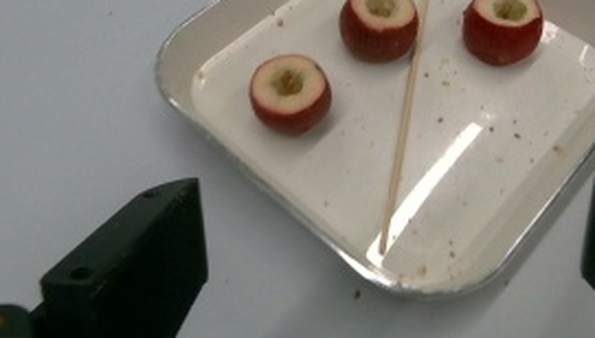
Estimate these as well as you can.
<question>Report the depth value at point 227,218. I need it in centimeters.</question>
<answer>About 17.1 centimeters</answer>
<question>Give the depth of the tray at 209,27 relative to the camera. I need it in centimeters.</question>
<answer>About 20.1 centimeters</answer>
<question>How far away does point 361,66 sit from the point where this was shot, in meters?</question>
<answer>About 0.194 meters</answer>
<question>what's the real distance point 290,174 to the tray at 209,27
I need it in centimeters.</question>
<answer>About 7.4 centimeters</answer>
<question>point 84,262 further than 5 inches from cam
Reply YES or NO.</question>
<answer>NO</answer>
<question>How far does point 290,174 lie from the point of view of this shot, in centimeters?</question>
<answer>About 17.4 centimeters</answer>
